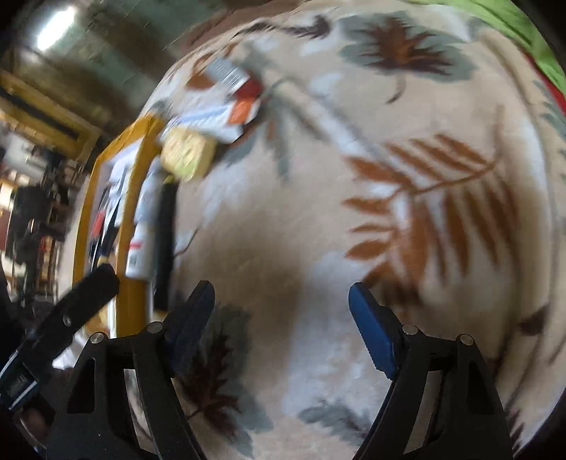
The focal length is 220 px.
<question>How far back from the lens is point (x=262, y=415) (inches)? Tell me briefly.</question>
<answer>The depth of point (x=262, y=415) is 4.8 inches.</answer>
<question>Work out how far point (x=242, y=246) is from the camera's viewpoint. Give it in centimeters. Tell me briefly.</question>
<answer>The camera sees point (x=242, y=246) at a depth of 16.4 centimeters.</answer>
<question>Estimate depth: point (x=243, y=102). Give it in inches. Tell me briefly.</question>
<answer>The camera is separated from point (x=243, y=102) by 7.1 inches.</answer>
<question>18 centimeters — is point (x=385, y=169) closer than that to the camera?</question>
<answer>yes</answer>
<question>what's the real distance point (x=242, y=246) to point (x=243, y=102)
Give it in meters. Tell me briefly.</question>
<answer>Point (x=243, y=102) lies at a distance from point (x=242, y=246) of about 0.134 meters.</answer>
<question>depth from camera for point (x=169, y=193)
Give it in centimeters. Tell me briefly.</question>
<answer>Seen from the camera, point (x=169, y=193) lies at a depth of 21.3 centimeters.</answer>
